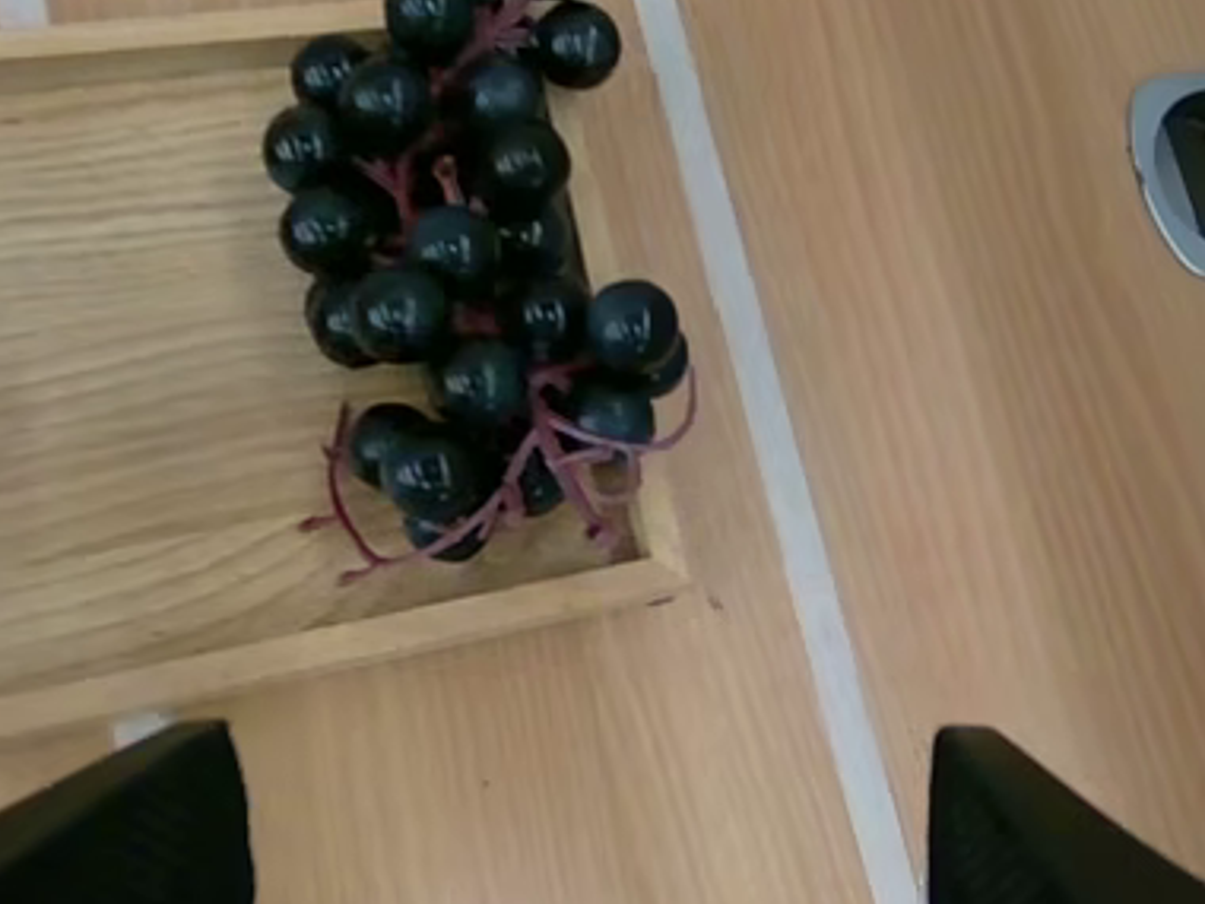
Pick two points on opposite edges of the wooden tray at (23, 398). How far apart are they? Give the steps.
True span ≈ 15.9 cm
Edges: (66, 30), (196, 700)
Apparent span = √((196 - 66)² + (700 - 30)²) = 682 px
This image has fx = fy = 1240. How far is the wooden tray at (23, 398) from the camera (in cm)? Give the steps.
Depth = focal length · true span / apparent span = 1240 · 15.9 / 682 = 28.9 cm
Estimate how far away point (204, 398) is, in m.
0.290
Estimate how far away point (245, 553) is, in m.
0.285
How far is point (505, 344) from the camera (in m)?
0.260
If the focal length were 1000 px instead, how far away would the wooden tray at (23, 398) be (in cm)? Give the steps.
Depth = focal length · true span / apparent span = 1000 · 15.9 / 682 = 23.3 cm
